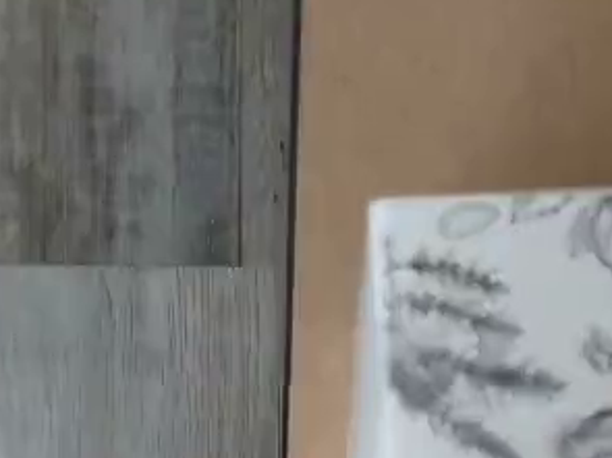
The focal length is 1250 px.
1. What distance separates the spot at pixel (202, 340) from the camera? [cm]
37.0
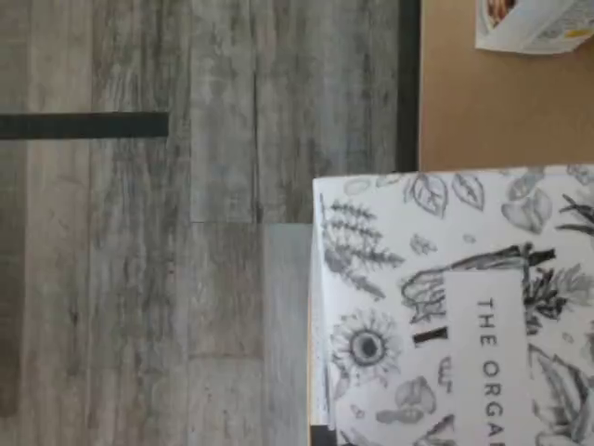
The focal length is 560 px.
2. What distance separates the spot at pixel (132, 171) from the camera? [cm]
40.8
